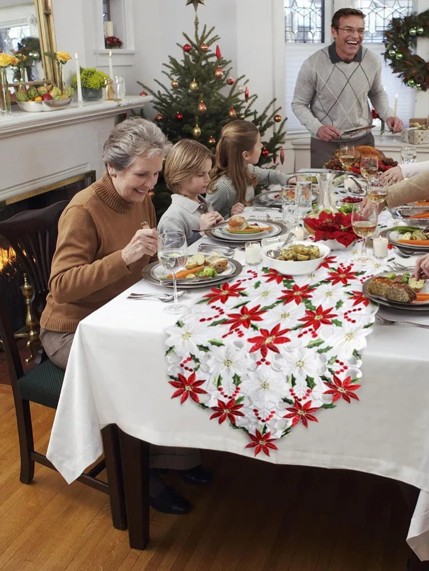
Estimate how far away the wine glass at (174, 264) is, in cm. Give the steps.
Opposite edges: (172, 232), (172, 314)
Physical size ≈ 22.1 cm
Apparent size = 314 − 232 = 82 px
Focal length ≈ 680 px
Depth = focal length × physical size / apparent size = 680 × 22.1 / 82 = 183.3 cm
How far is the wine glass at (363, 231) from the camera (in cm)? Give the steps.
Opposite edges: (367, 205), (362, 264)
Physical size ≈ 18.7 cm
Apparent size = √((367 − 362)² + (264 − 205)²) = 59 px
Depth = focal length × physical size / apparent size = 680 × 18.7 / 59 = 215.5 cm
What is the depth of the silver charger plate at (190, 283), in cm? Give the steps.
Opposite edges: (142, 275), (240, 273)
Physical size ≈ 28.7 cm
Apparent size = √((240 − 142)² + (275 − 273)²) = 98 px
Depth = focal length × physical size / apparent size = 680 × 28.7 / 98 = 199.1 cm
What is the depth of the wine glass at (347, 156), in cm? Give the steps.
Opposite edges: (347, 144), (347, 171)
Physical size ≈ 14.1 cm
Apparent size = 171 − 144 = 27 px
Depth = focal length × physical size / apparent size = 680 × 14.1 / 27 = 355.1 cm
